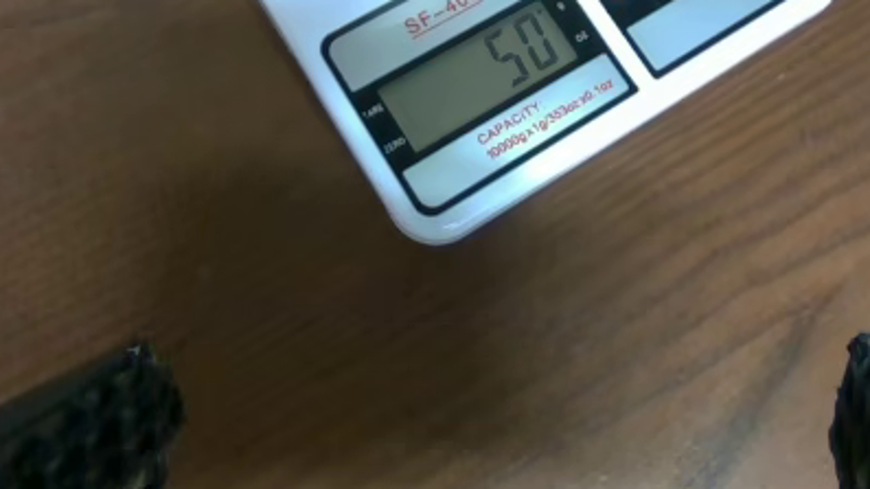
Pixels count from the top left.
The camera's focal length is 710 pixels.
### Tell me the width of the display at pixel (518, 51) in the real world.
Close to 19 mm.

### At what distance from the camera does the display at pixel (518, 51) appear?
The camera is 191 mm from the display at pixel (518, 51).

